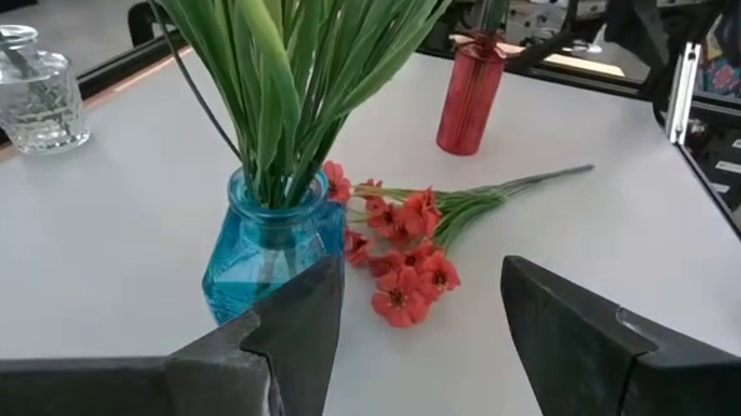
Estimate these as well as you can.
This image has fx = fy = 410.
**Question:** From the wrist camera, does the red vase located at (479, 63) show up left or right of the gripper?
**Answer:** right

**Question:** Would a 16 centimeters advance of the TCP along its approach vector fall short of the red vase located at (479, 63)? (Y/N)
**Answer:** Y

